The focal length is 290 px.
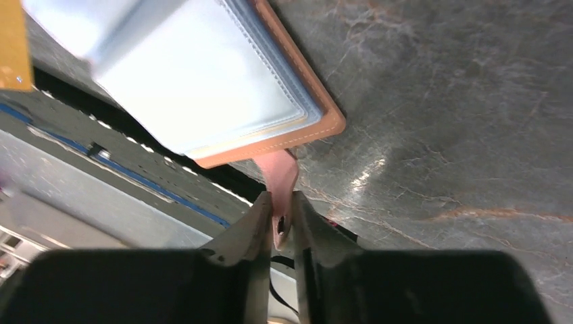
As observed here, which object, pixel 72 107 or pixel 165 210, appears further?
pixel 165 210

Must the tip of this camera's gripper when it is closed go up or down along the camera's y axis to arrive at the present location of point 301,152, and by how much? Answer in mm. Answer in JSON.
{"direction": "up", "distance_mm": 23}

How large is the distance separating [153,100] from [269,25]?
7.1 centimetres

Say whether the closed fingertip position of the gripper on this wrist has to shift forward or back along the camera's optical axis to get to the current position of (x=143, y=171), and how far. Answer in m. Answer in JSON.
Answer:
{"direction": "forward", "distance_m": 0.091}

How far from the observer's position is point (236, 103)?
0.396 ft

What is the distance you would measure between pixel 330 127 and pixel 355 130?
11 mm

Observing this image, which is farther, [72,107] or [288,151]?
[72,107]

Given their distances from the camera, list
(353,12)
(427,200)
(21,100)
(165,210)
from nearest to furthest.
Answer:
(353,12) → (427,200) → (21,100) → (165,210)

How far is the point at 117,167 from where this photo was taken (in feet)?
0.819

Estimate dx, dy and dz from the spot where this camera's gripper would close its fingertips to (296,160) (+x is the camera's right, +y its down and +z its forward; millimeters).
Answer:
(7, -18, 6)

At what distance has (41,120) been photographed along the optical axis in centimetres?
23.4

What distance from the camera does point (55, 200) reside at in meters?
0.456

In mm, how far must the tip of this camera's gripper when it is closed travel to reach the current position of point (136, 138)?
121

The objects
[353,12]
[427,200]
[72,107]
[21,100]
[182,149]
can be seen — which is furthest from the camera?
[21,100]

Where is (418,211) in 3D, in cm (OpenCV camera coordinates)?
(6.9, 2.5, 15.0)

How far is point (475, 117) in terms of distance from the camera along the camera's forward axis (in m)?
0.099

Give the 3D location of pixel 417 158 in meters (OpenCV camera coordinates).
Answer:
(0.056, -0.002, 0.122)

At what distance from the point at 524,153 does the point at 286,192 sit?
0.100 meters

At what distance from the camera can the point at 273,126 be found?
12.4 cm

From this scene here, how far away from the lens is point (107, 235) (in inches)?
19.95

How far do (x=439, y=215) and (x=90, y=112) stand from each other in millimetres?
228

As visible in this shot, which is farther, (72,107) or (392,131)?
(72,107)

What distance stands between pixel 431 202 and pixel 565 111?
0.066 meters

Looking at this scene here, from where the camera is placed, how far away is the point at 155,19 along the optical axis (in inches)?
4.03

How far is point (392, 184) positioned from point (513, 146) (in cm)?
5.1

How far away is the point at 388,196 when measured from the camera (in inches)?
5.86

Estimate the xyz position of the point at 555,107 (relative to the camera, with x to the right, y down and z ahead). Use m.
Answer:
(0.081, -0.017, 0.087)
